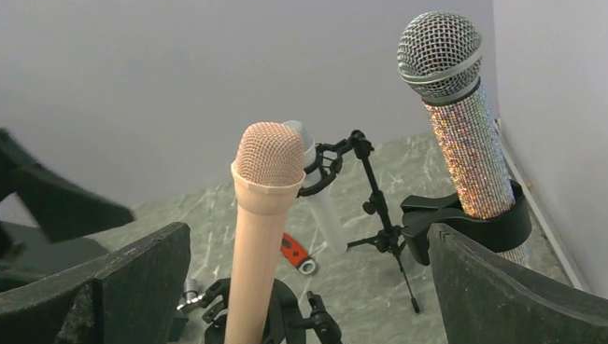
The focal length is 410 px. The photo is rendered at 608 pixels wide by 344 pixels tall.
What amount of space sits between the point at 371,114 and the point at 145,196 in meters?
0.643

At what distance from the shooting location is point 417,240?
32.2cm

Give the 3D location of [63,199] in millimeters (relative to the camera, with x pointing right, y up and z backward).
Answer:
(-186, -21, -321)

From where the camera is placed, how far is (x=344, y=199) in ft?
2.811

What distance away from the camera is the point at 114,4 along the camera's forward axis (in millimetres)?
793

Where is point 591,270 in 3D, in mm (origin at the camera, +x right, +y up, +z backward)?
(422, -145, -569)

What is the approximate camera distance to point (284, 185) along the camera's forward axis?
0.263 meters

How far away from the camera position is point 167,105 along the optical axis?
92.7 centimetres

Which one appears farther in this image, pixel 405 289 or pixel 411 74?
pixel 405 289

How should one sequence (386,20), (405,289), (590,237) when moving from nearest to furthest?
1. (590,237)
2. (405,289)
3. (386,20)

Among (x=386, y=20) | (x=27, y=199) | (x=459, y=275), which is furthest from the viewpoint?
(x=386, y=20)

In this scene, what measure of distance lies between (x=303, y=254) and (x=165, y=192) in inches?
19.73

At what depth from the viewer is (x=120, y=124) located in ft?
3.172

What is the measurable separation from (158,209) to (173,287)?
39.27 inches

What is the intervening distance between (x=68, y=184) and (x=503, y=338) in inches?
13.14

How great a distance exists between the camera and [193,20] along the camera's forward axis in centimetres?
80.3

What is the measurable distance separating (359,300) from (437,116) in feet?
1.550

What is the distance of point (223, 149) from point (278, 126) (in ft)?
2.481

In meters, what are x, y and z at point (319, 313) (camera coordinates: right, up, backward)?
(0.014, -0.125, -0.355)

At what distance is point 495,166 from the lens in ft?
0.910

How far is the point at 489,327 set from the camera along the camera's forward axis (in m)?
0.089

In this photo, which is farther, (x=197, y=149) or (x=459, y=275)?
(x=197, y=149)

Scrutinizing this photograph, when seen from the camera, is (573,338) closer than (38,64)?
Yes
